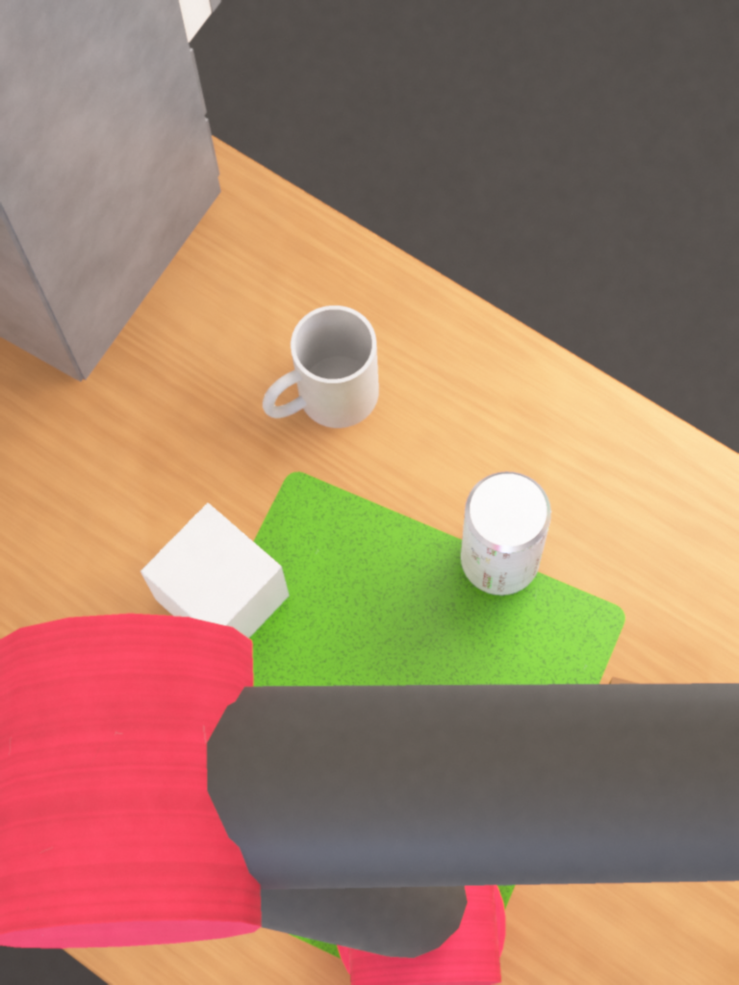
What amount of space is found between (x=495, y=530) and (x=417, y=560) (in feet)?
0.448

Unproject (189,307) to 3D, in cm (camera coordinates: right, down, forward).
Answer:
(-16.1, -16.5, 141.7)

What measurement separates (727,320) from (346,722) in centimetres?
162.3

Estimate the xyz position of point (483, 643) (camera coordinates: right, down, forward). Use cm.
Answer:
(9.4, 12.4, 130.3)

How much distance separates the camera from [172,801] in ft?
1.802

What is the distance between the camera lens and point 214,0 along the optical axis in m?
1.268

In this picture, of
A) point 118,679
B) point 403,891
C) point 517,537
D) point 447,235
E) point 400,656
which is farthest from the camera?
point 447,235

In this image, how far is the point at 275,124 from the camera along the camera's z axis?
2.216 m

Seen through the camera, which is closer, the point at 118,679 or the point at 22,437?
the point at 118,679

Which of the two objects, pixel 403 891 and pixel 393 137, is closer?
pixel 403 891

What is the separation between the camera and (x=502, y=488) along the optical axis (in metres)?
1.219

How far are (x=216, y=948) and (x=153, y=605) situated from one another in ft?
0.928

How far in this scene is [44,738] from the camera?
556 millimetres

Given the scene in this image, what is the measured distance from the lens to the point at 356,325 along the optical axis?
52.06 inches

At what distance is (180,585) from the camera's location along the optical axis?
124.2 cm

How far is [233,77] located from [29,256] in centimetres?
113.6

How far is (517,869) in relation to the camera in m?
0.578
